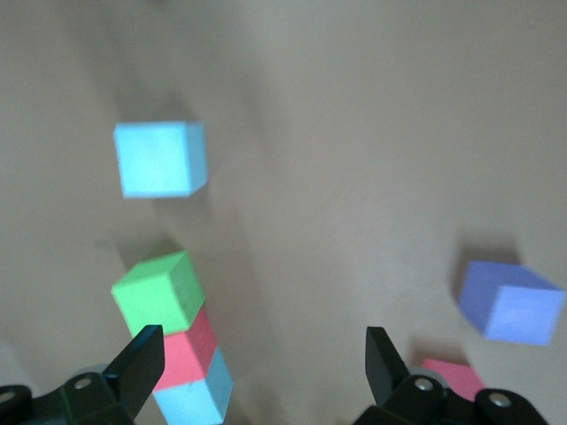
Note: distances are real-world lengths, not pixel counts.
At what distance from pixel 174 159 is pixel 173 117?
0.070 metres

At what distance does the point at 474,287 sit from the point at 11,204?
0.502 m

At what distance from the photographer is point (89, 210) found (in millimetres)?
369

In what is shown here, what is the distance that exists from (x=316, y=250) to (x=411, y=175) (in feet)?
0.410

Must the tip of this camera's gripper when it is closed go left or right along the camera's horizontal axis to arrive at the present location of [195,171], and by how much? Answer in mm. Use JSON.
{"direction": "left", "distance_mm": 73}

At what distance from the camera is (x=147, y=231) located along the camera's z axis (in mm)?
374

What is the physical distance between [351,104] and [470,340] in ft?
0.996

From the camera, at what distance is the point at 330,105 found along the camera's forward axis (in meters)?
0.334

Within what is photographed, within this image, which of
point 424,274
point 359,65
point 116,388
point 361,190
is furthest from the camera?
point 424,274

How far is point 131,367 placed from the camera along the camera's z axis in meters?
0.120

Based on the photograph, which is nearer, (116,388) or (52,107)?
(116,388)

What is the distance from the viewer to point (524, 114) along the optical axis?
331 mm

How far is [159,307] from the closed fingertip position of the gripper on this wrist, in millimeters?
204

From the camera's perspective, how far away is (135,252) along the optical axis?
1.249 feet

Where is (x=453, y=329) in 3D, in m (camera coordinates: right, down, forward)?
(0.194, 0.132, 0.396)

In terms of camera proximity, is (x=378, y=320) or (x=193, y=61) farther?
(x=378, y=320)

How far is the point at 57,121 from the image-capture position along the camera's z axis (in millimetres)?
344

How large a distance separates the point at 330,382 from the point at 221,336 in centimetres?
14.5

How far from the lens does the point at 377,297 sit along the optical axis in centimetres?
38.7

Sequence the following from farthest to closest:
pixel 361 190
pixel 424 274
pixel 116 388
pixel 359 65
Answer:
1. pixel 424 274
2. pixel 361 190
3. pixel 359 65
4. pixel 116 388

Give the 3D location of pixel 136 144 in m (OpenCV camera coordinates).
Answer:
(-0.127, -0.061, 0.291)

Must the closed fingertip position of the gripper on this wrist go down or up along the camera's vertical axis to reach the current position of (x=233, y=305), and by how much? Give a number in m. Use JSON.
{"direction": "down", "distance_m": 0.040}

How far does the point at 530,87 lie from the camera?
1.065 feet

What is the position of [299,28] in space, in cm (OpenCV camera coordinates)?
(1.2, -17.4, 31.6)

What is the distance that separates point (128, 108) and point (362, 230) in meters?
0.270

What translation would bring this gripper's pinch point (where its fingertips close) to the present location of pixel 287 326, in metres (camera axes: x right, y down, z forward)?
(0.012, 0.066, 0.236)

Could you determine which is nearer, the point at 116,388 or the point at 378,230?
the point at 116,388
